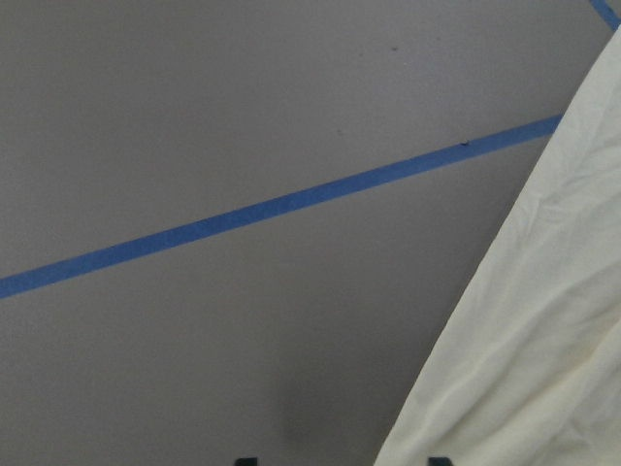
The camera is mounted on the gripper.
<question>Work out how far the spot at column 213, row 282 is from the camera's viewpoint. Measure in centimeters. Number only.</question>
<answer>21.1</answer>
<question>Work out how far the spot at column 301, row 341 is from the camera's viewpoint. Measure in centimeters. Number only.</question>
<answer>20.0</answer>
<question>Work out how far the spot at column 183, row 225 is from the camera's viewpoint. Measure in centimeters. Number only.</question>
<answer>22.3</answer>
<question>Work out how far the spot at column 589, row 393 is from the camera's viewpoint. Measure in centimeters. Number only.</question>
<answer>18.7</answer>
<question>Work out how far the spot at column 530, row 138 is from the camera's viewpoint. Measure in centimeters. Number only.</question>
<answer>24.6</answer>
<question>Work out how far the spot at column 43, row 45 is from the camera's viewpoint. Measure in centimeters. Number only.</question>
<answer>27.3</answer>
